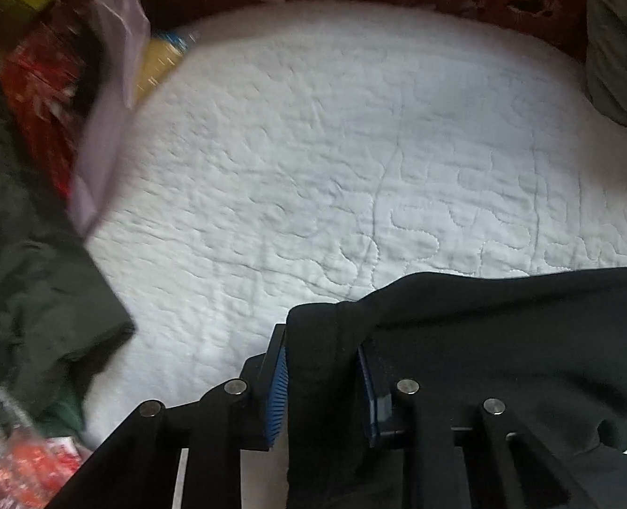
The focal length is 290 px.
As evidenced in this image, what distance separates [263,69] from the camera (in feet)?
0.707

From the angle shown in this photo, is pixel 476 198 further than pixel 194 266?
No

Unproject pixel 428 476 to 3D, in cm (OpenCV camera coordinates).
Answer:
(2.3, 4.6, 4.3)

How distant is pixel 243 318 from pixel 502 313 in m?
0.150

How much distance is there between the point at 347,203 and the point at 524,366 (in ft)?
0.446

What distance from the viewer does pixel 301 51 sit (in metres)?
0.210

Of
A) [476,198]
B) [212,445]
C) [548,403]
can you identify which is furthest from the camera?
[476,198]

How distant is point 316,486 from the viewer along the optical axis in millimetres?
111

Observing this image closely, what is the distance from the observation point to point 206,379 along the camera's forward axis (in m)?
0.180

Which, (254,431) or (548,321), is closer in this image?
(254,431)

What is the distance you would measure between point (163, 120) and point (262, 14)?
163mm

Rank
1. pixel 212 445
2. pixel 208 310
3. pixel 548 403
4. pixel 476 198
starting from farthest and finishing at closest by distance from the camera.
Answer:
pixel 208 310 > pixel 476 198 > pixel 548 403 > pixel 212 445

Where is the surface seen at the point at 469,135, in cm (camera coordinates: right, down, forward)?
(10.2, -8.0, 16.0)

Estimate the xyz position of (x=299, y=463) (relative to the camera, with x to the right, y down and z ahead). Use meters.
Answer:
(-0.008, 0.102, 0.114)

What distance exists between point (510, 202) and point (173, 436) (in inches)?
7.84

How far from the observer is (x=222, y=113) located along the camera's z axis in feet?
0.711

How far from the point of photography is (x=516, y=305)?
0.117m

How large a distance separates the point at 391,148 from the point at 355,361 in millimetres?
132

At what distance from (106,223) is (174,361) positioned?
160 millimetres

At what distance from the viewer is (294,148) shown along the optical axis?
0.191 metres

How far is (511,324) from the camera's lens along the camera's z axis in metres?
0.113

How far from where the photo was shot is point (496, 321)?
115mm

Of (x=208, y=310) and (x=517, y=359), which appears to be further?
(x=208, y=310)
